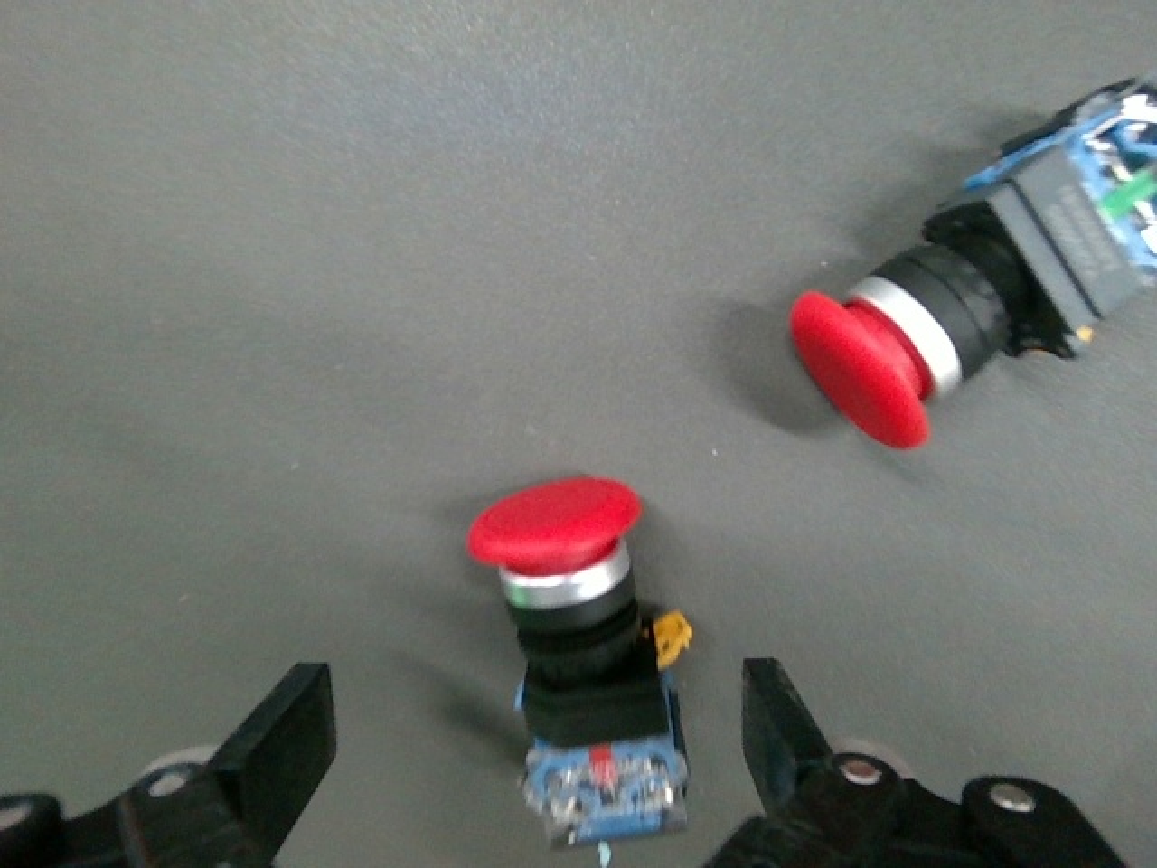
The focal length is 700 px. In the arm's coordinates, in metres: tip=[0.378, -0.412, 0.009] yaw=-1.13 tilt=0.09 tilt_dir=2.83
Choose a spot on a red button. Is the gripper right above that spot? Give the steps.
Red button: at (555, 527)
Going straight down, the gripper lands at: (540, 706)
Gap right in the image ~ 0.007 m
Gap up in the image ~ 0.047 m
Image right, in the arm's axes = (cos(yaw), sin(yaw)) = (cos(-1.13), sin(-1.13)) = (0.427, -0.904)
Image up, in the arm's axes = (-sin(yaw), cos(yaw)) = (0.904, 0.427)
Move = gap right * image right + gap up * image up = 0.007 * (0.427, -0.904) + 0.047 * (0.904, 0.427) = (0.045, 0.014) m
Goal = tip + move = (0.378, -0.412) + (0.045, 0.014) = (0.423, -0.398) m
Length of the move = sqrt(0.045**2 + 0.014**2) = 0.047 m
Lined up (within 0.02 m)? 0.047 >= 0.02, so no
